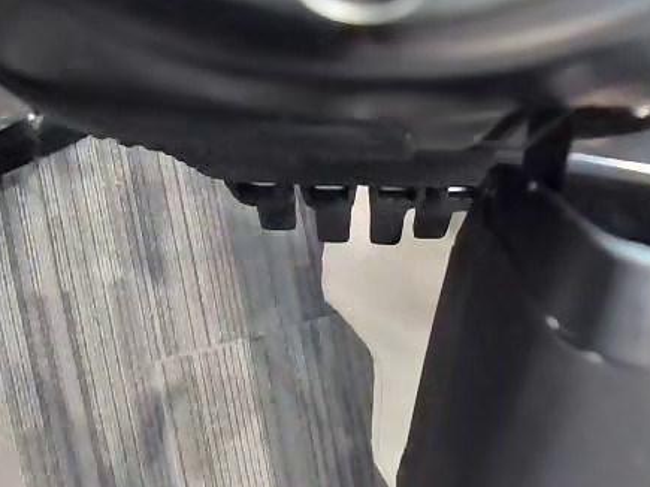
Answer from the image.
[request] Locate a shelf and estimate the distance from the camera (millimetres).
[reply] Not found
[request] Find the floor and give the pixel.
[reply] (x=102, y=401)
[request] For this image, determine the depth of the point at (x=259, y=351). [millimetres]
[reply] 595 mm
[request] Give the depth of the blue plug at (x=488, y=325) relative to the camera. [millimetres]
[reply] Not in frame
